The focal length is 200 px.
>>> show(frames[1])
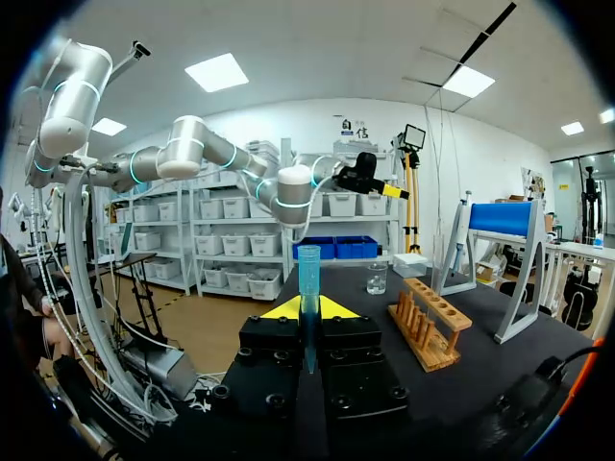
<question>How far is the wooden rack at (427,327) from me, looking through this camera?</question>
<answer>26 cm</answer>
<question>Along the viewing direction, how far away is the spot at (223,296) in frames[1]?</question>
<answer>223 cm</answer>
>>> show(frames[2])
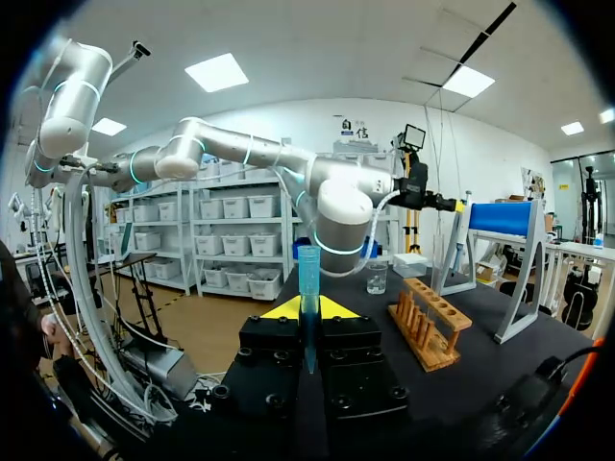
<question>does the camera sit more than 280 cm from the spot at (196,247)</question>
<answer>no</answer>
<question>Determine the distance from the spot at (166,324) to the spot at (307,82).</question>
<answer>313 cm</answer>
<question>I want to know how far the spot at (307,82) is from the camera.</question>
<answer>208 cm</answer>
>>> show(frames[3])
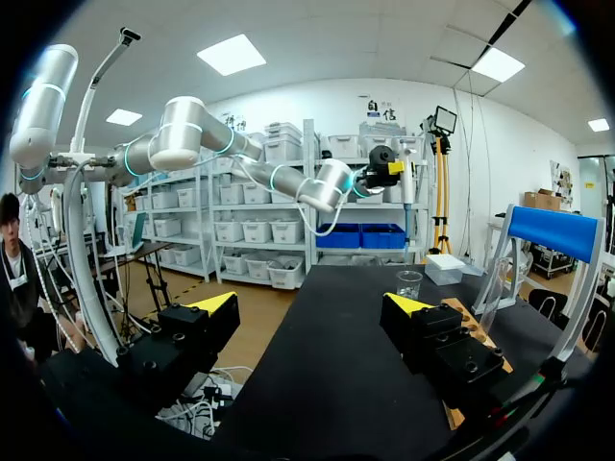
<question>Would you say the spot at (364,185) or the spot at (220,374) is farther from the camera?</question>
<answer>the spot at (220,374)</answer>
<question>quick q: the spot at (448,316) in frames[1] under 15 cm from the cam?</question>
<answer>no</answer>
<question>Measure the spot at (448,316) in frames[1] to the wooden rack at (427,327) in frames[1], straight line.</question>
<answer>4 cm</answer>
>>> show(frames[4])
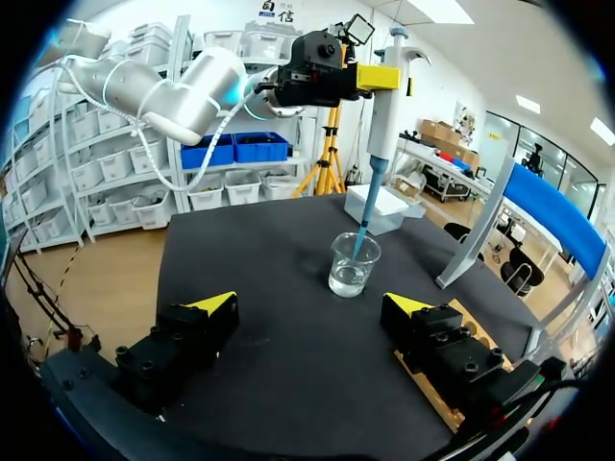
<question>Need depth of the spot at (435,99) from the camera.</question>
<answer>253 cm</answer>
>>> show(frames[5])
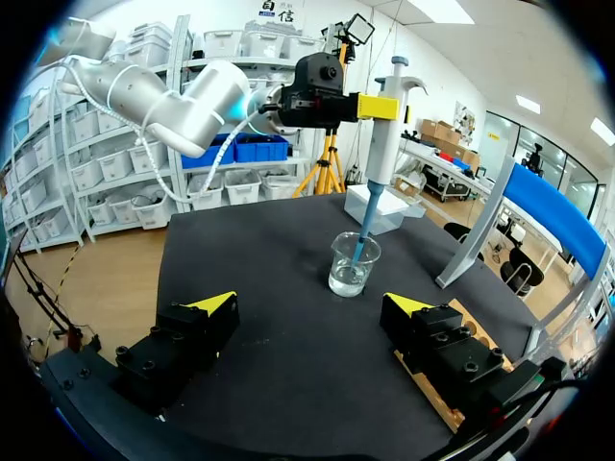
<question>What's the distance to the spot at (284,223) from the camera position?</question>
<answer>45 cm</answer>
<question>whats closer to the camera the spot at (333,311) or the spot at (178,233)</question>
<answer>the spot at (333,311)</answer>
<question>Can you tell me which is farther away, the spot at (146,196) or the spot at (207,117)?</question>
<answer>the spot at (146,196)</answer>
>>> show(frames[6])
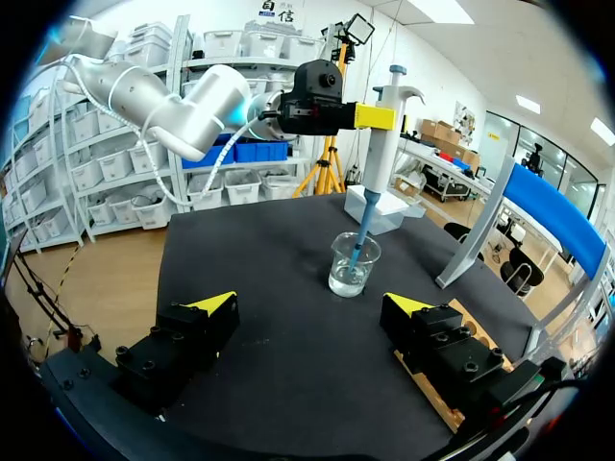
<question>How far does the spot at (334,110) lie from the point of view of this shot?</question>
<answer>20 cm</answer>
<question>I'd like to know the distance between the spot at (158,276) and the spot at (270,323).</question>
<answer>132 cm</answer>
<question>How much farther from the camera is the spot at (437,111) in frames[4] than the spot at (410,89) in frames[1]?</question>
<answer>67 cm</answer>
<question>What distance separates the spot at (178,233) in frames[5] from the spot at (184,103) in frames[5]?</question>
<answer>26 cm</answer>
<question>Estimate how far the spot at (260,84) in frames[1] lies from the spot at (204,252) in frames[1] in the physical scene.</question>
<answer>218 cm</answer>
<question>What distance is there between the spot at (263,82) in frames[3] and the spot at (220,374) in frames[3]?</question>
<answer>312 cm</answer>
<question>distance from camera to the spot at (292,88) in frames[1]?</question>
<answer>221 cm</answer>
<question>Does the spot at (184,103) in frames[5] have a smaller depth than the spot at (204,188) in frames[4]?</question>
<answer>yes</answer>
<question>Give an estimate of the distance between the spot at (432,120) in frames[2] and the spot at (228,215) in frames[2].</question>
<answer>315 cm</answer>
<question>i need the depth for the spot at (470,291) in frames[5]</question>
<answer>31 cm</answer>
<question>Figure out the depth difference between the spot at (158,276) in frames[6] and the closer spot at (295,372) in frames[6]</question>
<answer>88 cm</answer>
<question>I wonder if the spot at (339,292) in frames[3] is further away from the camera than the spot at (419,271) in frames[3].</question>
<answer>no</answer>
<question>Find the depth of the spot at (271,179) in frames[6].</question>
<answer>182 cm</answer>
